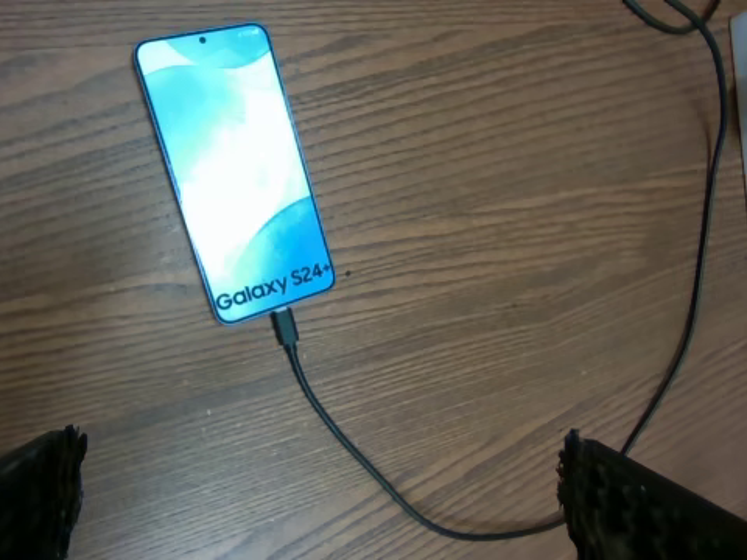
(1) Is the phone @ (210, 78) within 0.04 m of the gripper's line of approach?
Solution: No
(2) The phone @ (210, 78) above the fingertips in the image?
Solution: Yes
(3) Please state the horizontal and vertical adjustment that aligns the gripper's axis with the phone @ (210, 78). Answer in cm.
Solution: 6.2 cm left and 5.1 cm up
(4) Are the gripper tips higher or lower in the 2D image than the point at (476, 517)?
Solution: Higher
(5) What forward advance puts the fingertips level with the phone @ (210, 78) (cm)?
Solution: Roughly 22.3 cm
